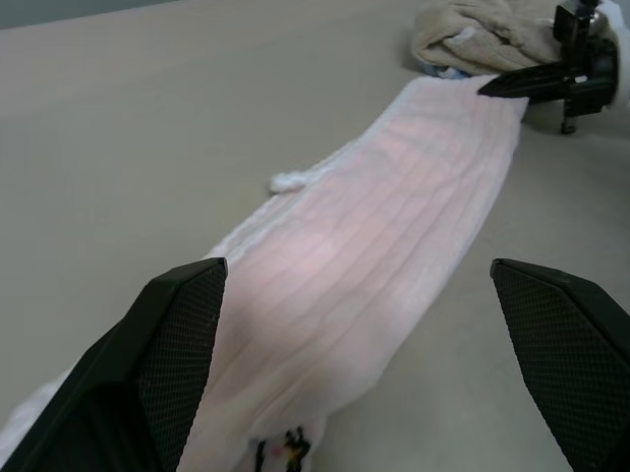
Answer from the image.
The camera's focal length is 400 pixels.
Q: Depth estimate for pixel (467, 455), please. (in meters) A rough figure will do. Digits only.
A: 0.17
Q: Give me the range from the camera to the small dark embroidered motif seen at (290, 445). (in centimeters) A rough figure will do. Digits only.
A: 16
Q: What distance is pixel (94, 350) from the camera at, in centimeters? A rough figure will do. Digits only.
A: 6
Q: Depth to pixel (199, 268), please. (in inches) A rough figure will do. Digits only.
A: 4
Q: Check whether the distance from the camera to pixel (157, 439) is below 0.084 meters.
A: yes
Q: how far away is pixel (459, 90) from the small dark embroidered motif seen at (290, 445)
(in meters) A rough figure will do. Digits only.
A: 0.34
